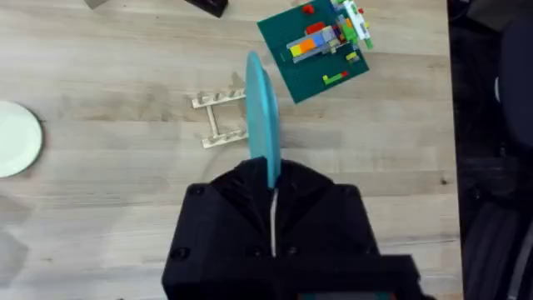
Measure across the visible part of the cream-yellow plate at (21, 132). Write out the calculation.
True size ~ 9.7 cm
Edge pixels: (21, 106), (21, 171)
Size in pixels = 171 - 106 = 65 px
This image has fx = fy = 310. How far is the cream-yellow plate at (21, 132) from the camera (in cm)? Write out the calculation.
Distance = focal length * true size / size in pixels = 310 * 9.7 / 65 = 46.3 cm
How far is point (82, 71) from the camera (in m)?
0.484
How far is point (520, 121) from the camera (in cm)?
117.0
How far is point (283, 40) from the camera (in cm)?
54.7
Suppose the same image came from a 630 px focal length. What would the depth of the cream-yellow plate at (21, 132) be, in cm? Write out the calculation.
Distance = focal length * true size / size in pixels = 630 * 9.7 / 65 = 94.0 cm
